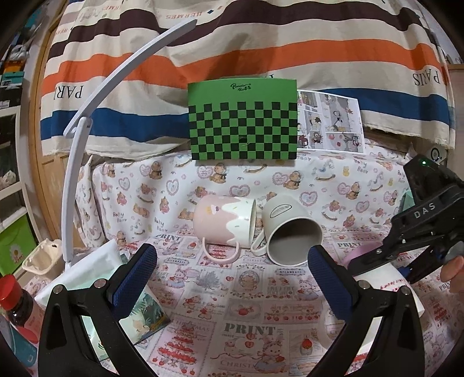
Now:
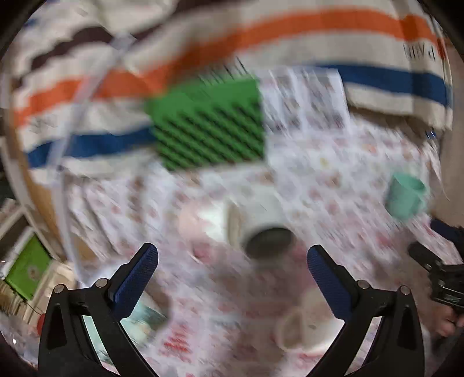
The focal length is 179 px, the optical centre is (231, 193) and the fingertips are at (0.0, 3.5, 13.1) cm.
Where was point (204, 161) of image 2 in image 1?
[235, 154]
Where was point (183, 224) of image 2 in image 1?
[198, 218]
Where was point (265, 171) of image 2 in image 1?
[291, 174]
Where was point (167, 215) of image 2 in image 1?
[180, 209]
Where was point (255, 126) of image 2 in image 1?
[292, 126]
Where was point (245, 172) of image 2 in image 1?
[272, 172]
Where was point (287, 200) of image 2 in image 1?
[307, 207]
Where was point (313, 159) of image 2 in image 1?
[336, 167]
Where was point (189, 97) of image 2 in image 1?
[231, 86]
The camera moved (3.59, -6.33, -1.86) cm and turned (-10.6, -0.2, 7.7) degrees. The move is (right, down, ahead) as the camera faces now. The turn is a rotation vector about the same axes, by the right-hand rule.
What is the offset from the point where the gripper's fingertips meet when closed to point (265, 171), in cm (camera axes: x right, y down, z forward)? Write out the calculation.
Match in image 1: (291, 174)
Lens distortion: small
Corrected for the turn = (291, 174) rotated by (10.6, 0.2, -7.7) degrees = (289, 131)
Shift in y = 131 - 171 = -40 px
Pixels from centre = 131 - 193 = -62 px
Depth = (focal length * move down - pixels from centre * move ahead) / shift = (179 * (-6.33) - (-62) * (-1.86)) / (-40) = (-1133.07 - 115.32) / (-40) = -1248.39 / (-40) = 31.2 cm
Right of the camera ≈ 6.1 cm
Down from the camera ≈ -3.9 cm
Offset = (right, down, depth) - fingertips = (6.1, -3.9, 31.2) - (0.0, 3.5, 13.1) = (6.1, -7.4, 18.1) cm
If I closed now, would that point be between the fingertips? no
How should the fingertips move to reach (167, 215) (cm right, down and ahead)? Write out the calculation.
Match in image 1: (180, 209)
Lens distortion: small
Corrected for the turn = (180, 209) rotated by (10.6, 0.2, -7.7) degrees = (181, 183)
Shift in y = 183 - 215 = -32 px
Pixels from centre = 183 - 193 = -10 px
Depth = (focal length * move down - pixels from centre * move ahead) / shift = (179 * (-6.33) - (-10) * (-1.86)) / (-32) = (-1133.07 - 18.6) / (-32) = -1151.67 / (-32) = 36.0 cm
Right of the camera ≈ -13.4 cm
Down from the camera ≈ 4.6 cm
Offset = (right, down, depth) - fingertips = (-13.4, 4.6, 36.0) - (0.0, 3.5, 13.1) = (-13.4, 1.1, 22.9) cm
If I closed now, would that point be between the fingertips? no
